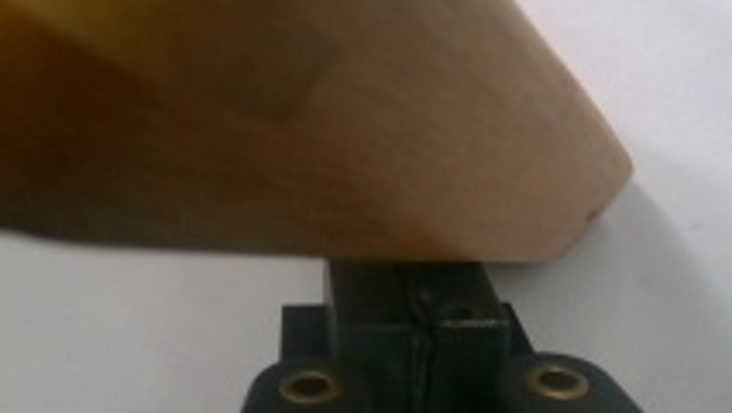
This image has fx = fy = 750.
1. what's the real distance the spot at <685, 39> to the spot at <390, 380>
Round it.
11 cm.
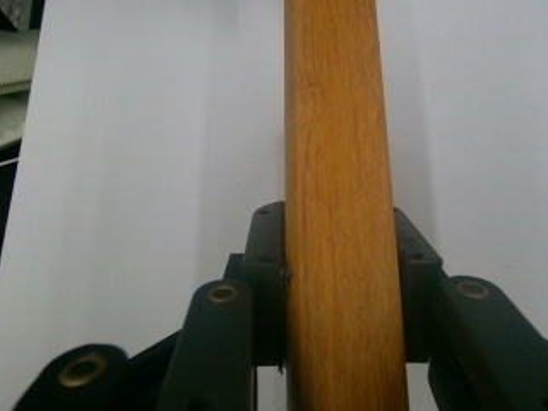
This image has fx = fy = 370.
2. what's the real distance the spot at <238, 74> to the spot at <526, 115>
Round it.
16 cm.
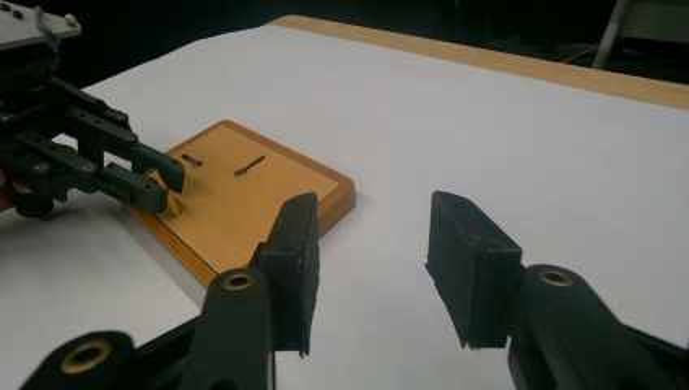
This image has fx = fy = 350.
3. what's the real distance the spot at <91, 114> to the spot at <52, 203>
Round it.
9 cm.
